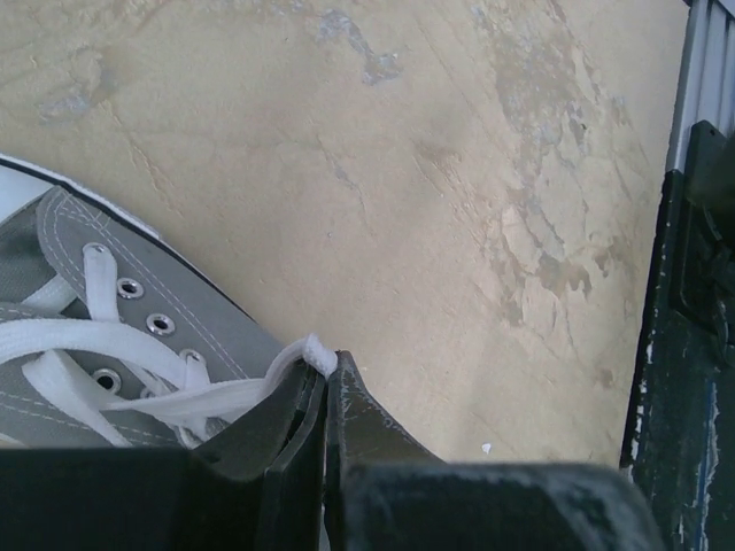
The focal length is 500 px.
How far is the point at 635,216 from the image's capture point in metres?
0.38

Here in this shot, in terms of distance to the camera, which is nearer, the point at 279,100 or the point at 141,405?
the point at 141,405

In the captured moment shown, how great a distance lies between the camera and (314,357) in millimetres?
132

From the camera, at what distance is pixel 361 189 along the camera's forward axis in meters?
0.27

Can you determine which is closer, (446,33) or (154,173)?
(154,173)

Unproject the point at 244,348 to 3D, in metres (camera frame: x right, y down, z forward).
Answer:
(-0.045, 0.027, 0.178)

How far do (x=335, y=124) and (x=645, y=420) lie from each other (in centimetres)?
26.9

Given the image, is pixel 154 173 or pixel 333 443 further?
pixel 154 173

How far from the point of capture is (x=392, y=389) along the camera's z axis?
24.6 centimetres

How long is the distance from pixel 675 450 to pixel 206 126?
0.35 meters

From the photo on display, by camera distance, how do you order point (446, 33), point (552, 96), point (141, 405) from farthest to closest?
point (552, 96), point (446, 33), point (141, 405)

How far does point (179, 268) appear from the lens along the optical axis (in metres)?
0.18

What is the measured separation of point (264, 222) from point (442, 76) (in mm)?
168

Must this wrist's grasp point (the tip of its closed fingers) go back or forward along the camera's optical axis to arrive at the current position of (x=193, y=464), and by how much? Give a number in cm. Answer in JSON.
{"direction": "back", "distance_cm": 11.4}

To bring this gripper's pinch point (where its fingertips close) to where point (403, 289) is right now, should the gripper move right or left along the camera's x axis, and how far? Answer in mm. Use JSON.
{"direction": "right", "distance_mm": 31}

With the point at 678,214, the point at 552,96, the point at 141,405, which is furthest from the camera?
the point at 678,214

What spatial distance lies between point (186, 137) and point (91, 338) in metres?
0.12

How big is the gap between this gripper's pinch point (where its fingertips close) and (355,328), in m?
0.10

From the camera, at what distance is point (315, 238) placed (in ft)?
0.82

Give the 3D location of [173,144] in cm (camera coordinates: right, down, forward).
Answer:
(-9.1, -6.2, 22.9)

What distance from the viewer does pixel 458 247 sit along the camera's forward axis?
29.1cm

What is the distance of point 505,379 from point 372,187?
132 millimetres

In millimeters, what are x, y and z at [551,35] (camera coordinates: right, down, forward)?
(147, -192, 397)

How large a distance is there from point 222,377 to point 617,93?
408mm

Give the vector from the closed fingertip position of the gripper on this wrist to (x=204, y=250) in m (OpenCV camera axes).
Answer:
(-0.062, -0.038, 0.074)

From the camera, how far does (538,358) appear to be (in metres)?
0.30

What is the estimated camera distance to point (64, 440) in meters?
0.15
